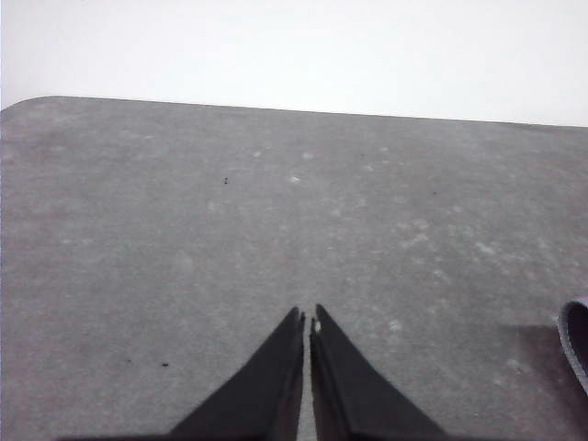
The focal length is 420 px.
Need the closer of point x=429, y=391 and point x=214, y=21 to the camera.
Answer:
point x=429, y=391
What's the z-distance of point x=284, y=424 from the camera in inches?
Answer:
3.3
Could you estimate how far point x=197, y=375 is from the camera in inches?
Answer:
9.7
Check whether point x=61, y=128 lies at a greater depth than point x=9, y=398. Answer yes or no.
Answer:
yes
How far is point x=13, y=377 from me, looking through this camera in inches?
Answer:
9.3
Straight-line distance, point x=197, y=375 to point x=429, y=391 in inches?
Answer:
5.4
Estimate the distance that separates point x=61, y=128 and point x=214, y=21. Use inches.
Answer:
10.6
